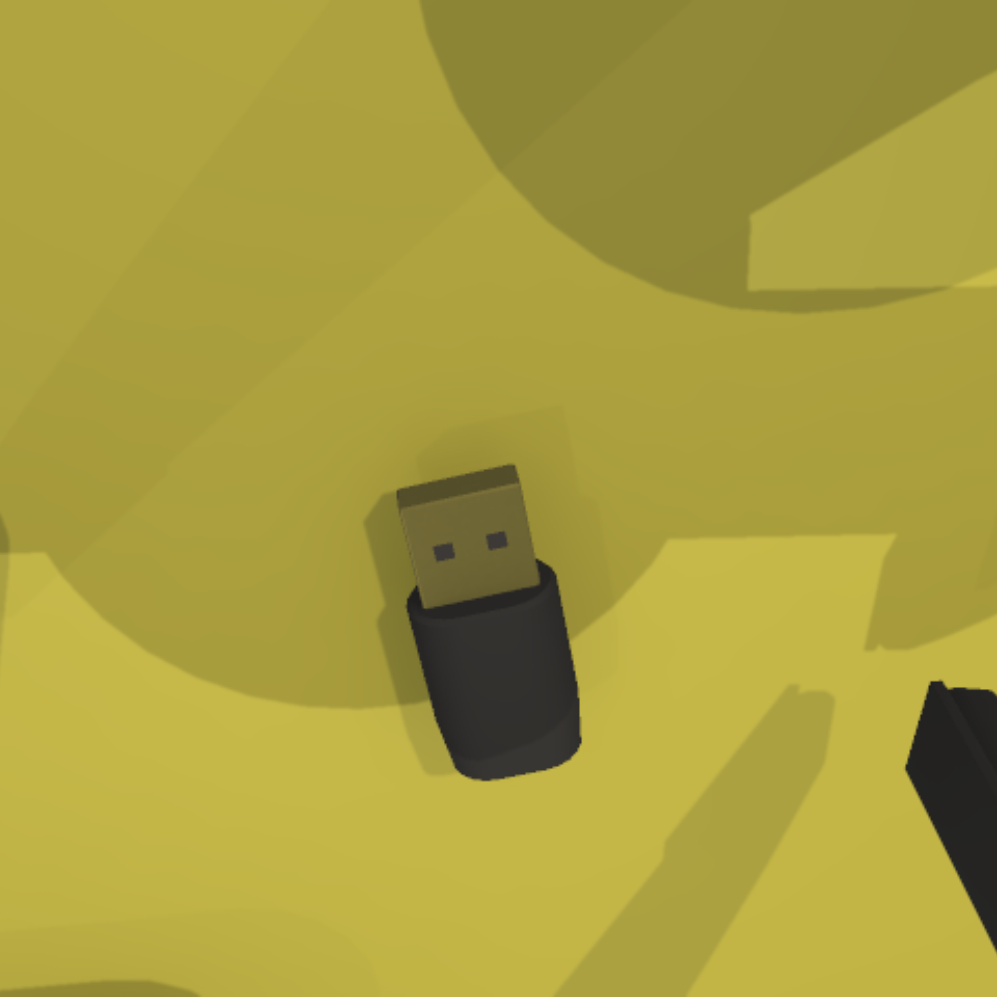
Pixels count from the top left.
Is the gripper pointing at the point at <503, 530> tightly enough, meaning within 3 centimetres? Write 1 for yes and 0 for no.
1
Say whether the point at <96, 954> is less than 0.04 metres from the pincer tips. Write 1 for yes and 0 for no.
0
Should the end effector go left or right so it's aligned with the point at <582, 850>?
Right for the point at <582, 850>.
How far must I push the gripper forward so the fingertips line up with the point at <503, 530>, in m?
About 0.01 metres, forward only.
